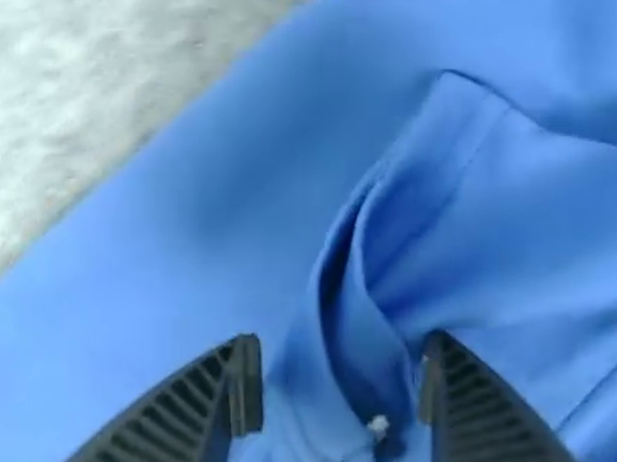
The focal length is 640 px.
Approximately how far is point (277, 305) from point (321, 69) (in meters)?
0.052

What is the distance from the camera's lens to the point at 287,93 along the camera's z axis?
13.6 cm

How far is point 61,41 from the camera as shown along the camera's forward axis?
0.157 meters

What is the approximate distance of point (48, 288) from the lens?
15.4 centimetres

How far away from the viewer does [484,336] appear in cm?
13.7

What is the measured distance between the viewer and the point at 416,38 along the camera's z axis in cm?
13.1

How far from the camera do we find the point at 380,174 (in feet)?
0.434

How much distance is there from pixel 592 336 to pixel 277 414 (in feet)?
0.227

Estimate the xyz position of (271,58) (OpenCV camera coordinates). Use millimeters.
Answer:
(-8, -36, 136)

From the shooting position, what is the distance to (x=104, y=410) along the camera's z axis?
0.153 metres

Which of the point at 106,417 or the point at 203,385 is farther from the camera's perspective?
the point at 106,417

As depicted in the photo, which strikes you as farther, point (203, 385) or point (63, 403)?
point (63, 403)

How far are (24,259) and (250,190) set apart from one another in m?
0.066

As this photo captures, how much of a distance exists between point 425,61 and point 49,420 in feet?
0.408

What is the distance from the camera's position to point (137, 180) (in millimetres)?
144

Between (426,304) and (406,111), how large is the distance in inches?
1.61

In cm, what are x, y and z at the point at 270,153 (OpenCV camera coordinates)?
(-0.8, -1.7, 13.9)

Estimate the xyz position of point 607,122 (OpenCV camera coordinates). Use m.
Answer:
(0.059, -0.021, 0.130)

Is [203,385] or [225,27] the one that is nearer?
[203,385]

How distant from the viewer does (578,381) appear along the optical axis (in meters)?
0.136

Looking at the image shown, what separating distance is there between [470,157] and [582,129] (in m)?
0.022
